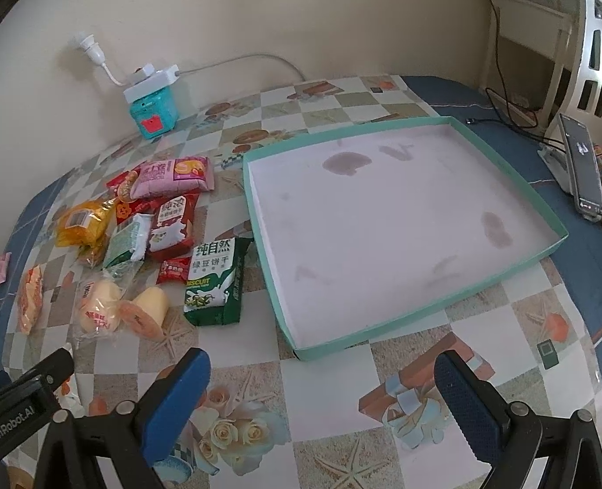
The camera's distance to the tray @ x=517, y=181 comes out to 23.0 centimetres.
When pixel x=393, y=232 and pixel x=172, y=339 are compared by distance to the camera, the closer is pixel x=172, y=339.
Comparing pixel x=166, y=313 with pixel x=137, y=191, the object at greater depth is pixel x=137, y=191.
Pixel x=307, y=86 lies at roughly 46.2 centimetres from the camera.
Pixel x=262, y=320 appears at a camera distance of 20.1 centimetres.
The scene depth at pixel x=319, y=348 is 16.0 centimetres.
